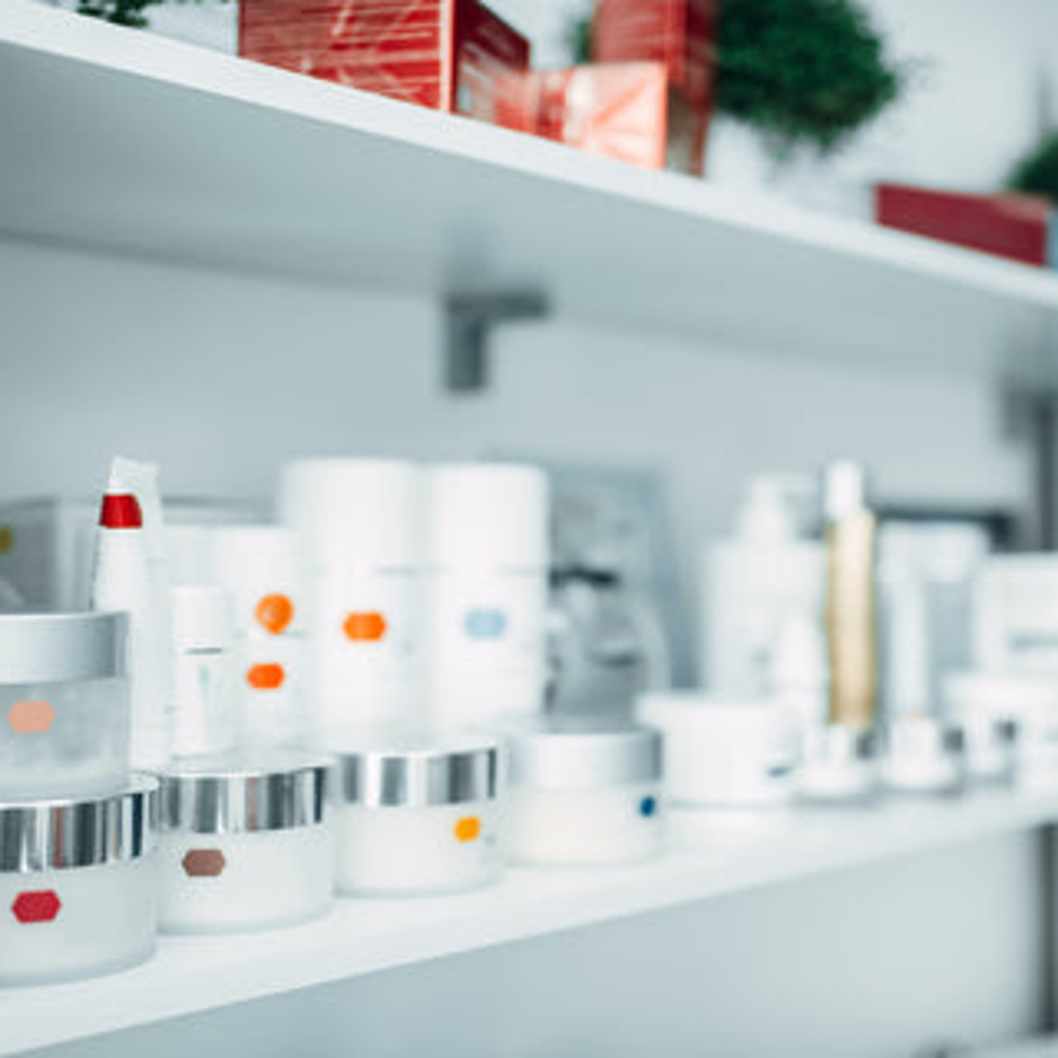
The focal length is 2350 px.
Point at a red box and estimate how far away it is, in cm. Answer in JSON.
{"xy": [970, 219], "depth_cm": 150.8}
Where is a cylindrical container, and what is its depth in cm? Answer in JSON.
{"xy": [358, 596], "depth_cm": 115.0}
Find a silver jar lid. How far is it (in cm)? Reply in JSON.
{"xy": [243, 795], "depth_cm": 100.2}
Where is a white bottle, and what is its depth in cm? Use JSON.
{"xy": [484, 593], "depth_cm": 119.1}
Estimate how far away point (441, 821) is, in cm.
108.6
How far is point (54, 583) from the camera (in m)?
1.104
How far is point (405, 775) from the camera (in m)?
1.070
